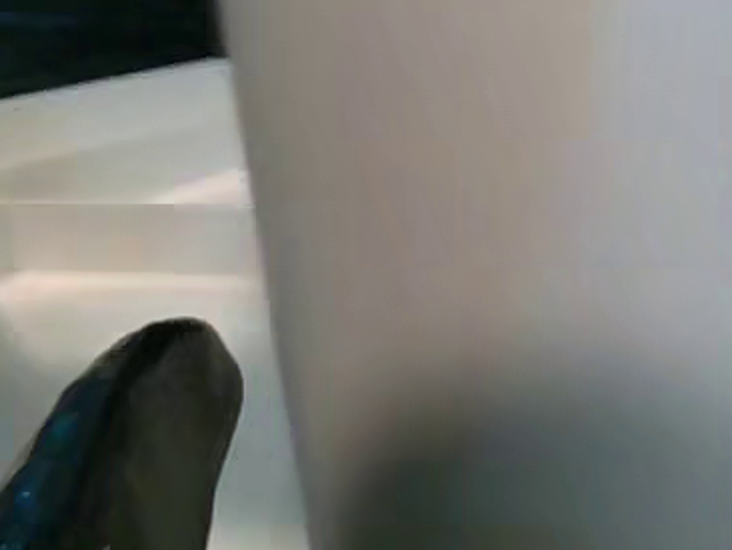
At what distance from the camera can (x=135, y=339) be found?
88mm

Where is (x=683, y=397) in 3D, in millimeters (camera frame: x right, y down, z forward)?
(24, 9, 63)

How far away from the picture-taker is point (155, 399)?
0.251 feet

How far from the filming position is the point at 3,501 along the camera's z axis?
0.065 metres

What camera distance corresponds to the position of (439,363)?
61 mm

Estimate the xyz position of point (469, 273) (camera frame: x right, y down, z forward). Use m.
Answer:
(0.007, 0.000, 0.059)

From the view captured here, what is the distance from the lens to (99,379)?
0.078 metres

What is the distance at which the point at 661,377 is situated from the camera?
62 mm

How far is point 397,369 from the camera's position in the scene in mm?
64

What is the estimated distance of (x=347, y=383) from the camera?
2.71 inches

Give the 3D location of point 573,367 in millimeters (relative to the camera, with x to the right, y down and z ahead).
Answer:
(15, 7, 60)

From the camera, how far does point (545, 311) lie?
0.059 meters
